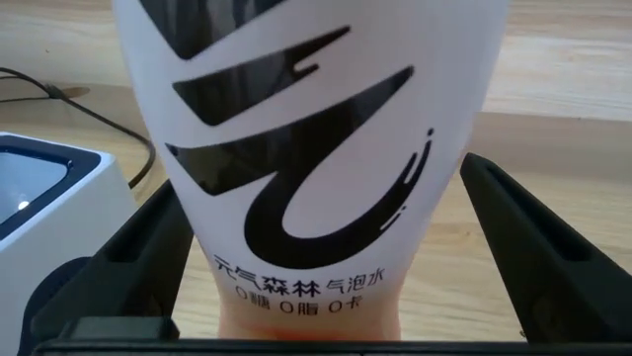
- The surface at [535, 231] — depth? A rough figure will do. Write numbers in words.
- eight centimetres
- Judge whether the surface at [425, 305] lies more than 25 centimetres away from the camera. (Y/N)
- N
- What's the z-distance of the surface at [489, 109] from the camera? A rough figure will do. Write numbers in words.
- thirty-eight centimetres
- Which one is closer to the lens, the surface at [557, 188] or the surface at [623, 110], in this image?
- the surface at [557, 188]
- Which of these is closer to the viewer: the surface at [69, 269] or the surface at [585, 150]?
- the surface at [69, 269]
